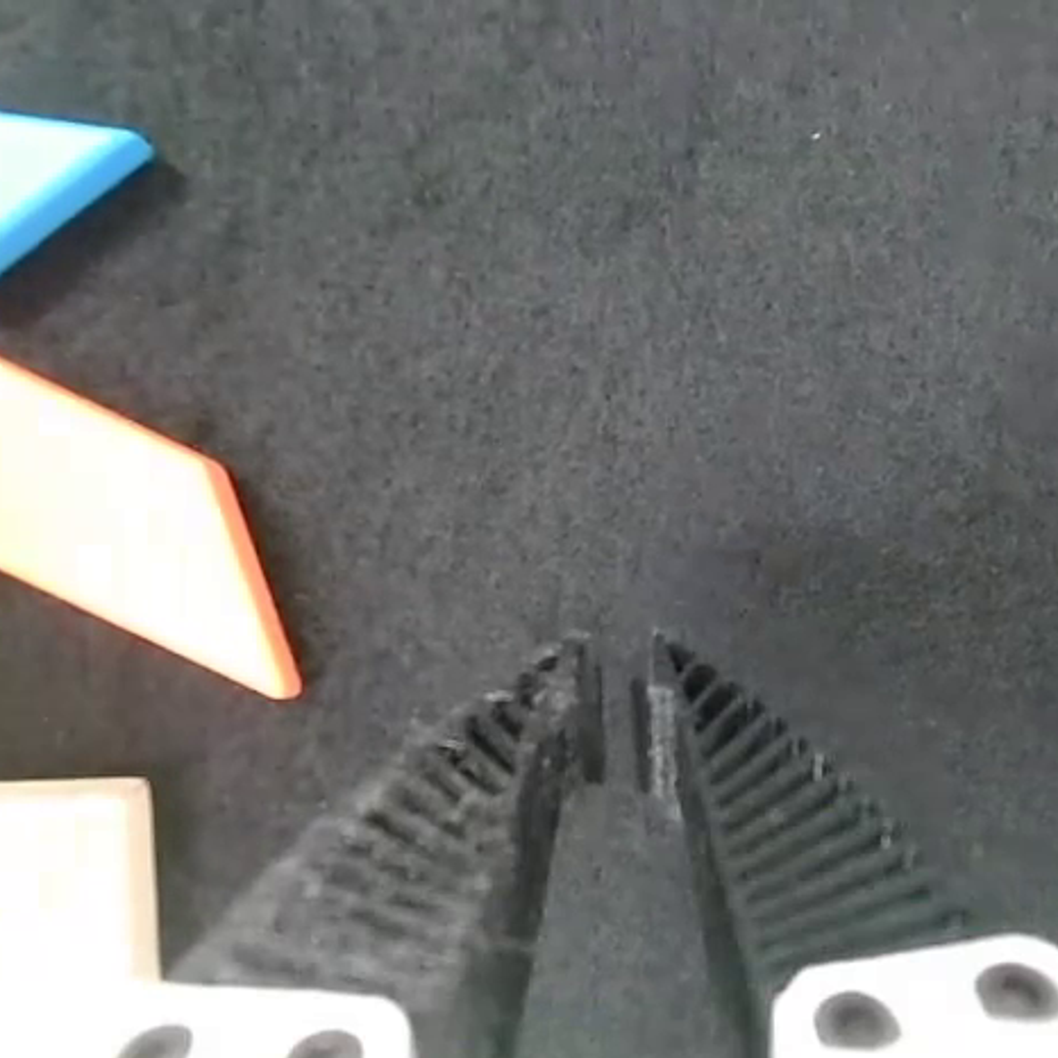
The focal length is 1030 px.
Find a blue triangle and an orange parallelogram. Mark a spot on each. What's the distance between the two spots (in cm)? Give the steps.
Blue triangle: pixel (35, 169), depth ≈ 14.1 cm
Orange parallelogram: pixel (94, 509), depth ≈ 14.5 cm
Difference across the image ≈ 4.7 cm
Depth difference = 14.5 - 14.1 = 0.4 cm
Distance = sqrt(difference across the image^2 + depth difference^2) = sqrt(4.7^2 + 0.4^2) = 4.7 cm
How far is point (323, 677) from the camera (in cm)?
15.4
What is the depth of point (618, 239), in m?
0.155
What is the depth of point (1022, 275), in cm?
15.8
